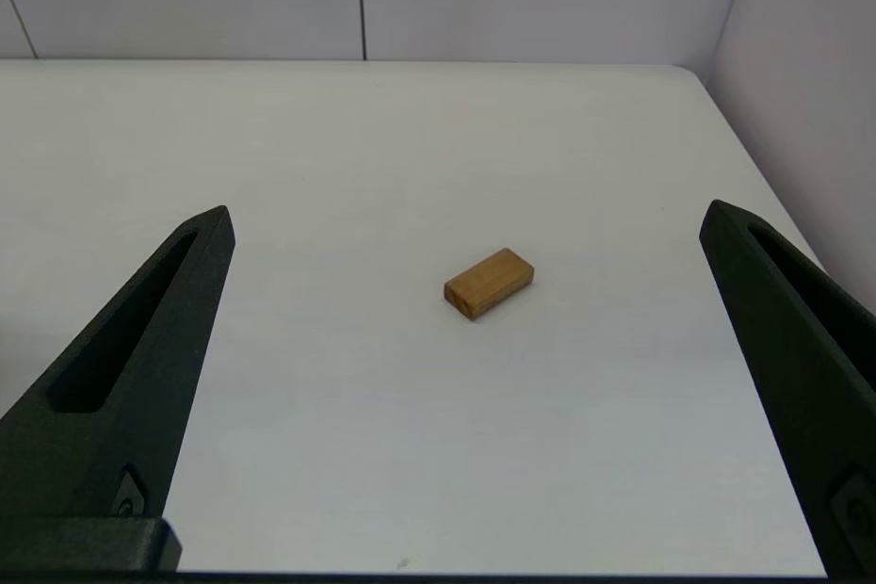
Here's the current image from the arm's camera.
Prompt: What's the rectangular block's width?
Response: 0.033 m.

Prompt: Tell me the distance between the camera and the rectangular block.
Response: 0.432 m.

